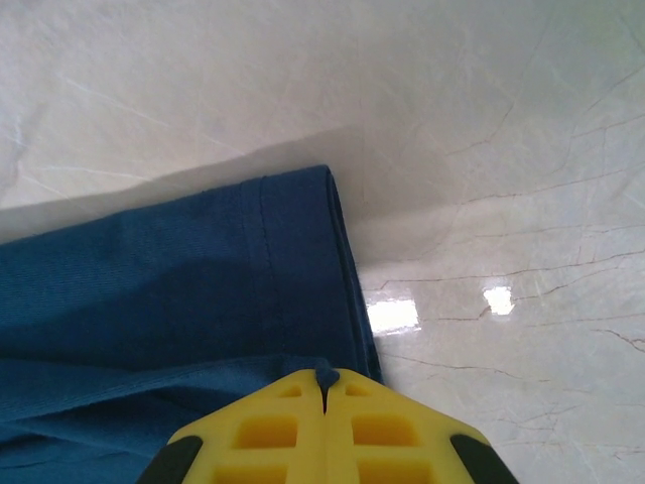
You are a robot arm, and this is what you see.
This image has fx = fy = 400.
The point at (235, 87) is at a depth of 11.5 cm.
The actual distance between the point at (121, 114) and the point at (227, 317) is close to 7.1 cm.
Going straight from the point at (78, 295) to the point at (131, 239) covers 2.9 cm.
The range from the camera to the point at (78, 295) is 13.1 cm.
The estimated depth of the point at (131, 239) from the camera is 12.5 cm.
The range from the camera to the point at (227, 317) is 12.9 cm.
